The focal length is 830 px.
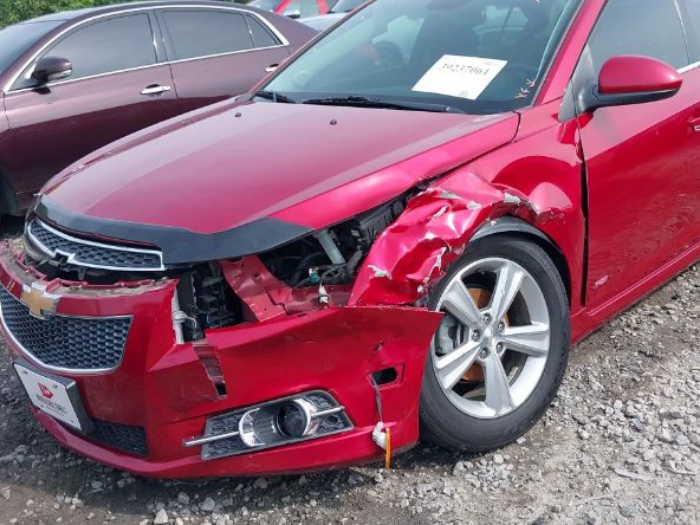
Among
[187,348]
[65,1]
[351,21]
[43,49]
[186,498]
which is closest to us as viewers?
[187,348]

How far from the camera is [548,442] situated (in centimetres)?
292

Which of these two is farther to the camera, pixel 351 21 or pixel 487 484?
pixel 351 21

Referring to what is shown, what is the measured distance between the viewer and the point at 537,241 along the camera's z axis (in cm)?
284

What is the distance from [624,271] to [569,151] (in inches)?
25.4

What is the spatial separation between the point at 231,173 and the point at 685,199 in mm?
2019

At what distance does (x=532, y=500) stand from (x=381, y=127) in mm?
1322

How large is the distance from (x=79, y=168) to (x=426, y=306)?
60.8 inches

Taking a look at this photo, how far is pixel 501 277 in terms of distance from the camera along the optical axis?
2.72m

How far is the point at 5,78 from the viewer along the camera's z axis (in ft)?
19.6

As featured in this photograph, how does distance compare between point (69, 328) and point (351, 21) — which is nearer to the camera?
point (69, 328)

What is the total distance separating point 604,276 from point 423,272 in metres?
1.07

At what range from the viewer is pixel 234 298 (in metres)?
2.45

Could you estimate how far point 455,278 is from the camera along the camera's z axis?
2.57 meters

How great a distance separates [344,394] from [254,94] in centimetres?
183

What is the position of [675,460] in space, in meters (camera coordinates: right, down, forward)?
(1.09, 0.66, 2.75)

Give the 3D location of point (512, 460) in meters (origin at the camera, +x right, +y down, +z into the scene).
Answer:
(0.55, 0.67, 2.83)

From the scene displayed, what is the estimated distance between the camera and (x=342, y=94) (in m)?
3.38

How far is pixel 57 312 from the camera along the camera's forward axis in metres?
2.54

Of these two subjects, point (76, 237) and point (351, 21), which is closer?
point (76, 237)

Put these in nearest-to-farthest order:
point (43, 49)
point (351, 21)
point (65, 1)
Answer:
point (351, 21)
point (43, 49)
point (65, 1)

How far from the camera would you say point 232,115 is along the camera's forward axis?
11.3ft

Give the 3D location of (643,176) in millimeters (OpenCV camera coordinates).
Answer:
(1167, -340, 3236)
